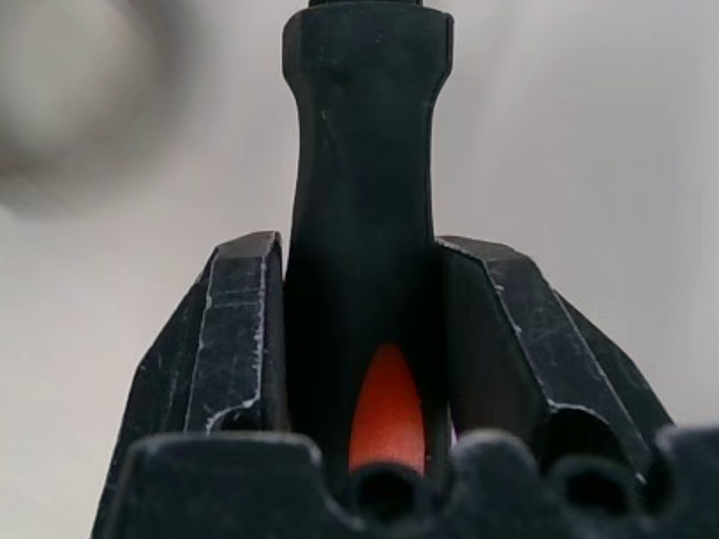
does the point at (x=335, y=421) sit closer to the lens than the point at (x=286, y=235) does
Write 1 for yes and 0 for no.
1
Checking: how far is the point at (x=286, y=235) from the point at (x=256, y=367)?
62 millimeters
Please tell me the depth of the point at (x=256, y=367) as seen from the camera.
66 millimeters
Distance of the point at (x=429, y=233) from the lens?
97 millimeters
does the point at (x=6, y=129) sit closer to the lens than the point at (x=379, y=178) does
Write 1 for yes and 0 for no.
0
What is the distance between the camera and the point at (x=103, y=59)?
129 millimeters
